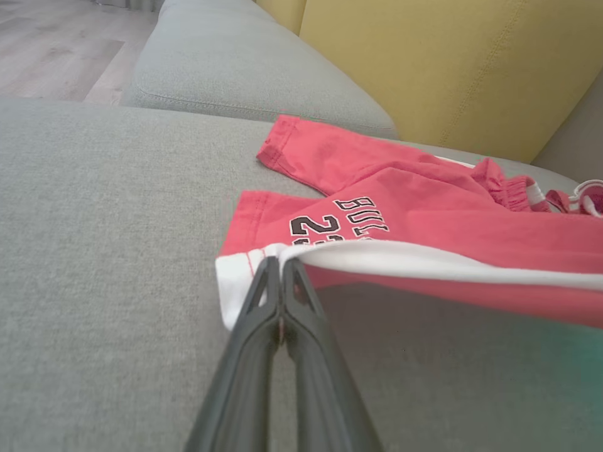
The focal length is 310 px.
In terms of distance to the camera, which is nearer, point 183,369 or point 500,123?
point 183,369

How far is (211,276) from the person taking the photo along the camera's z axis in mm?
180

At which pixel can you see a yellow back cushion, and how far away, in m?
(443, 62), 0.645 m

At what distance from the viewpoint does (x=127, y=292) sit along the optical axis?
0.158 m

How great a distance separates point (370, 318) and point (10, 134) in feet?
1.088

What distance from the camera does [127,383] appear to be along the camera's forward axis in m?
0.128

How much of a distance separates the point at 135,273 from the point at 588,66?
0.855m

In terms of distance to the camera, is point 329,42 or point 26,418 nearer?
point 26,418

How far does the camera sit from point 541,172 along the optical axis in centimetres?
57.4

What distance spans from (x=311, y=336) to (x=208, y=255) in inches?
5.29

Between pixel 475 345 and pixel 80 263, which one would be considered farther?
pixel 475 345

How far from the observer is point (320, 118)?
602 millimetres

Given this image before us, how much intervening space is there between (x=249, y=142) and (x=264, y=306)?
27.5cm

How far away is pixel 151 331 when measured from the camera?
0.147 metres

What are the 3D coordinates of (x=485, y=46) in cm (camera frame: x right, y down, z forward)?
(32.9, -32.2, 57.3)

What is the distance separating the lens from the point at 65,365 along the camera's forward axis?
125 millimetres

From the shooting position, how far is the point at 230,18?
1.046 meters

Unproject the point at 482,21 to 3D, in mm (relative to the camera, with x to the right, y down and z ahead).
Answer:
(324, -368, 572)
